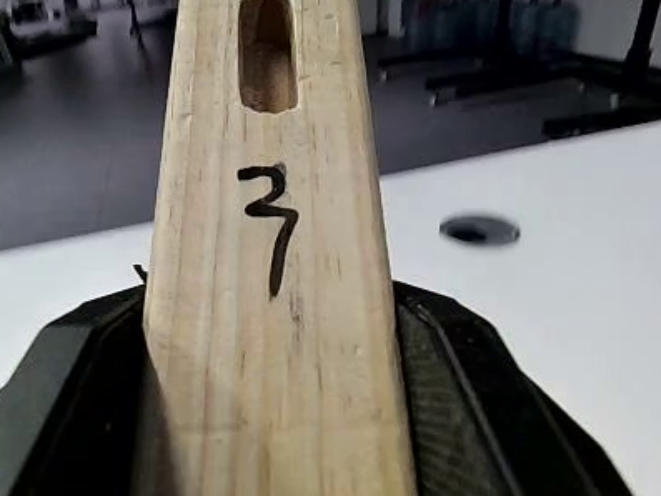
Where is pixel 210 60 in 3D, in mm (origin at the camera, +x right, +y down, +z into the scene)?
(-23, -37, 97)

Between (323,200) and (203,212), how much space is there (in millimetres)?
21

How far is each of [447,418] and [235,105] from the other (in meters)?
0.064

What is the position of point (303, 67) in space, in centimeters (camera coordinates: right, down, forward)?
(-0.5, -3.5, 9.8)

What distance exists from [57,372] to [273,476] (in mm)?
32

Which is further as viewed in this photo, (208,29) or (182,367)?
(208,29)

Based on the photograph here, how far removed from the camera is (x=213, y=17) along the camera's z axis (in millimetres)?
102

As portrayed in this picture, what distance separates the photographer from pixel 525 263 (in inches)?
14.18

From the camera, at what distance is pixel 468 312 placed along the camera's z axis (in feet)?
0.250

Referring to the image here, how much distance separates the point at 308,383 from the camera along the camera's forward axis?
7.3cm

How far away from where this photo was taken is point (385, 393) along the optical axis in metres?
0.074

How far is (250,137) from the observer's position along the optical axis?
0.091 m

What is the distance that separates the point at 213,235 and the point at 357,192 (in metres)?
0.026

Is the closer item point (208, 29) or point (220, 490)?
point (220, 490)

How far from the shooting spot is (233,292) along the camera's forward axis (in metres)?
0.078

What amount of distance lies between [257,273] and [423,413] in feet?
0.105

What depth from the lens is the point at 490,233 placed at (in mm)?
396

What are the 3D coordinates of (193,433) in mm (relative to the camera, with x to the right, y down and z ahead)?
(-19, 26, 69)

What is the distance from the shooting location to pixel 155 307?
0.249 ft

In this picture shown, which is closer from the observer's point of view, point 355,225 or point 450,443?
point 450,443

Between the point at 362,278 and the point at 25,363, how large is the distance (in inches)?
1.96
